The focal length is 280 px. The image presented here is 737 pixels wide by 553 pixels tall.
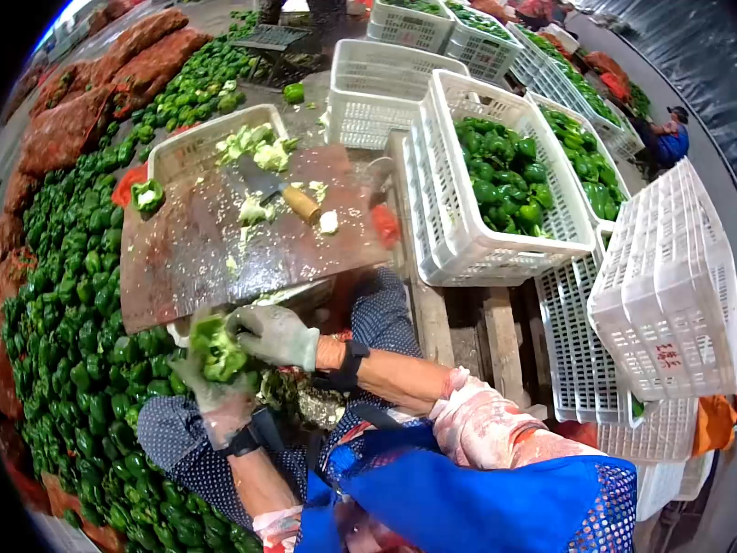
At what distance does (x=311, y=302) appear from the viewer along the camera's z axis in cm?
62.5

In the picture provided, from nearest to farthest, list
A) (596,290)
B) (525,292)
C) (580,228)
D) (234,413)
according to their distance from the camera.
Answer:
(234,413) < (596,290) < (580,228) < (525,292)

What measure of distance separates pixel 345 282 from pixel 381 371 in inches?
15.04

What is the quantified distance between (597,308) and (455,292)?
45.3 centimetres

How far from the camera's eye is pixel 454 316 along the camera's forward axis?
84.0 centimetres

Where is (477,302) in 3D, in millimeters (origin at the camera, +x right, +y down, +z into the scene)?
(331, 79, 814)

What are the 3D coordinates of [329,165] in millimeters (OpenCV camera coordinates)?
(-85, -228, 552)

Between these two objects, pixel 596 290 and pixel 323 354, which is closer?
pixel 323 354

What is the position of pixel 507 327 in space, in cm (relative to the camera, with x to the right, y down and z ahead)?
(36.6, 13.6, 68.2)

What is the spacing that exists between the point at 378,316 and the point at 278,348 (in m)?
0.275

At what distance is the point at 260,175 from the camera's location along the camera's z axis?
0.511 m

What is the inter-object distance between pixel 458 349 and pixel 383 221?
0.450 metres

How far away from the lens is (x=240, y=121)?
59.7 cm

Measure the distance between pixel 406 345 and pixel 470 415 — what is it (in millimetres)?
274

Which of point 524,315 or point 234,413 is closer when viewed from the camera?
point 234,413

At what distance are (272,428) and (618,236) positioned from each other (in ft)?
2.734

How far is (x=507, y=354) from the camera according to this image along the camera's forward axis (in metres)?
0.662

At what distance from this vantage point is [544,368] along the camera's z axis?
796mm

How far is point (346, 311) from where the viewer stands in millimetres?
724

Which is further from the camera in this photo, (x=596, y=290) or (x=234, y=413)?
(x=596, y=290)

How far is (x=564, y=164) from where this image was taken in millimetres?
567

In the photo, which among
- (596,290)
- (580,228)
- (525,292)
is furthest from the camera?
(525,292)

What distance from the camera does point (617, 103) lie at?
1779mm
